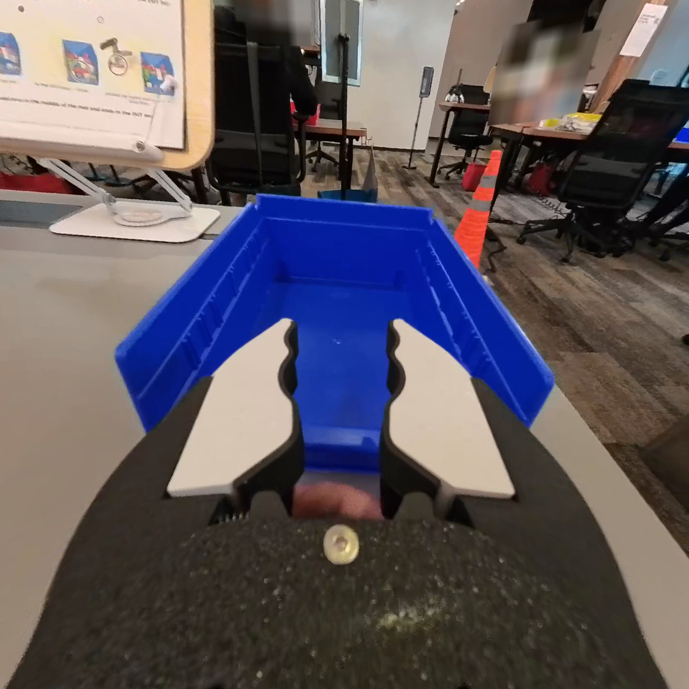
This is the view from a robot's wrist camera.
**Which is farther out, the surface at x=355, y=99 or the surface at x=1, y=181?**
The surface at x=355, y=99.

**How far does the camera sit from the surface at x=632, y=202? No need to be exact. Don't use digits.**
Two hundred eight centimetres.

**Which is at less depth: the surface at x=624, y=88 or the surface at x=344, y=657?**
The surface at x=344, y=657.

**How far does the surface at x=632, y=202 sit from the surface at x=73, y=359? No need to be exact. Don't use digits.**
Three hundred twelve centimetres.

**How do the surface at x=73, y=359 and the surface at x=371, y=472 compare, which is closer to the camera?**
The surface at x=371, y=472.

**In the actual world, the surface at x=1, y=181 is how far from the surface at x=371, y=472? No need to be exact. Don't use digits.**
Three hundred fourteen centimetres.

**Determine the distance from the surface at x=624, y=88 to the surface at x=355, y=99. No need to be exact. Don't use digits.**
Four hundred thirty-seven centimetres.

